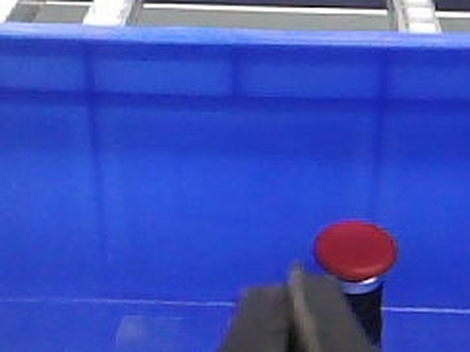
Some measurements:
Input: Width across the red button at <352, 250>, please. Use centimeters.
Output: Side to side, the width of the red button at <352, 250> is about 3.7 centimeters.
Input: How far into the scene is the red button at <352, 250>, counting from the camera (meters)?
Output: The red button at <352, 250> sits 0.436 meters from the camera.
